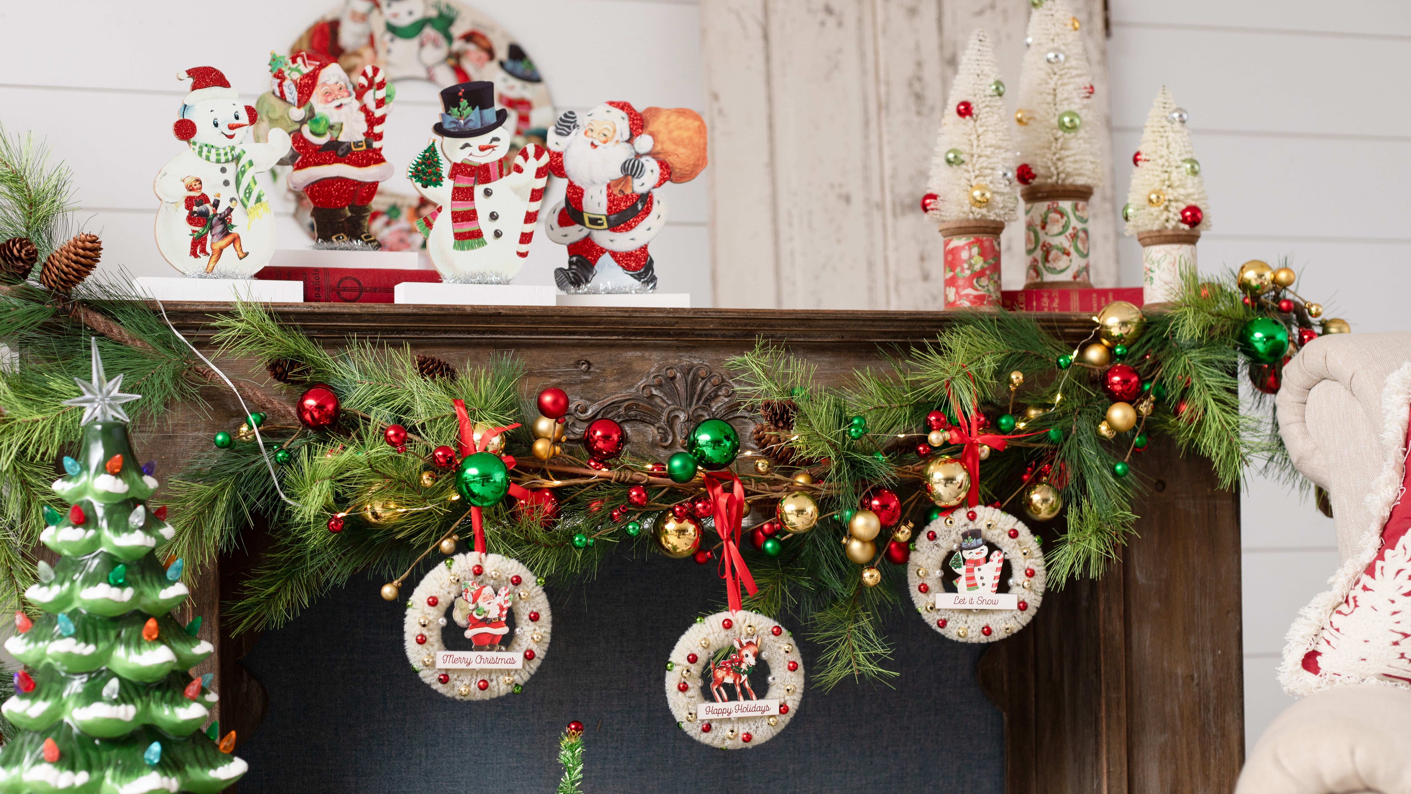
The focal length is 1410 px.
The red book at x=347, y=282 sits 1871mm from the camera.
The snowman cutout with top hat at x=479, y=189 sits 1854mm from the camera.
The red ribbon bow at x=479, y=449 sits 1700mm from the camera.
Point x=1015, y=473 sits 1991mm from the camera.
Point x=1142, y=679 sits 2013mm from the camera.
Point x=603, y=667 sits 2194mm from the camera.
